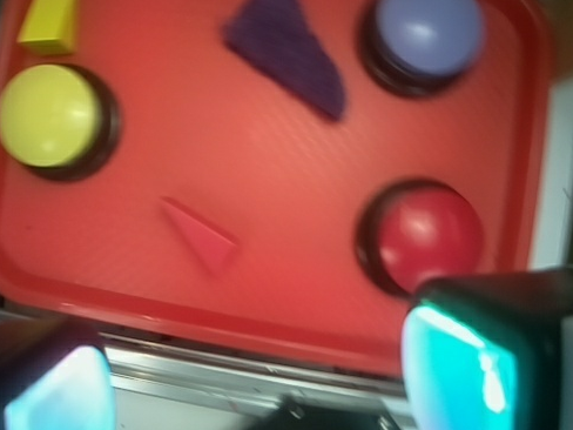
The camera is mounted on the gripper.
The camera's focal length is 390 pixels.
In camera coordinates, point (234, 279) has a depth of 28.5 centimetres.
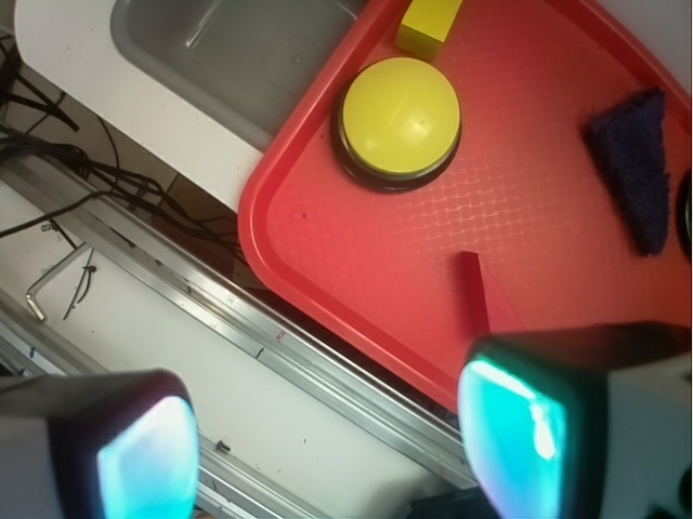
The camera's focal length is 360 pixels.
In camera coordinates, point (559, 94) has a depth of 24.5 centimetres.
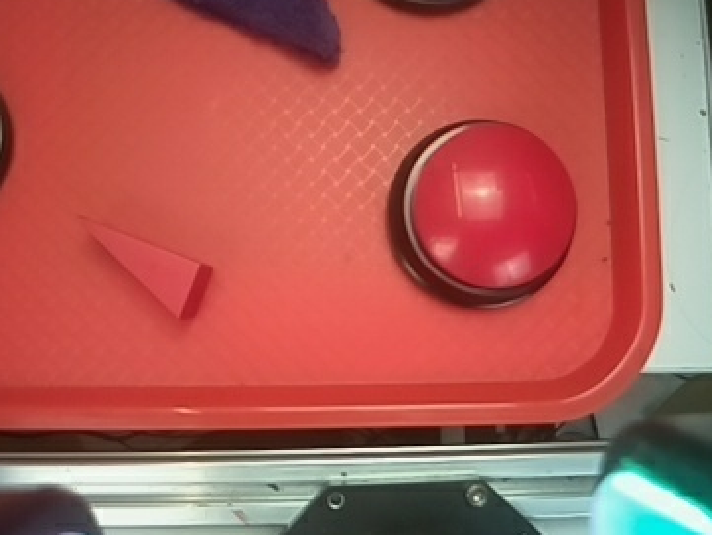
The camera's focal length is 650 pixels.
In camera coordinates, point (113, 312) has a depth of 30.6 centimetres.
